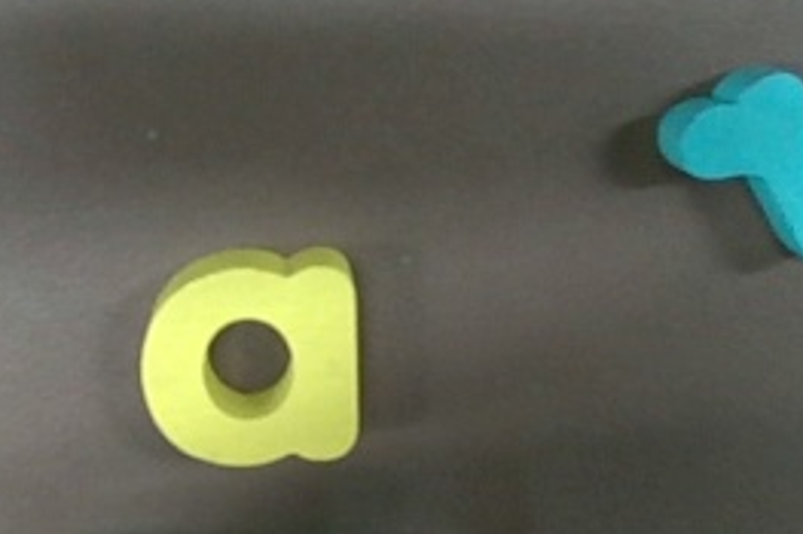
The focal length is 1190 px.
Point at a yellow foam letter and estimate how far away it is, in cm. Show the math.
Pixel: (306, 297)
Edges: (246, 250), (252, 464)
Size in pixels = √((252 − 246)² + (464 − 250)²) = 214 px
Actual size ≈ 2.6 cm
Depth = focal length × actual size ÷ size in pixels = 1190 × 2.6 ÷ 214 = 14.5 cm
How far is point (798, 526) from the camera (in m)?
0.154
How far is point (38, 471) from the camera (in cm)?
14.5
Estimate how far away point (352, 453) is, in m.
0.148
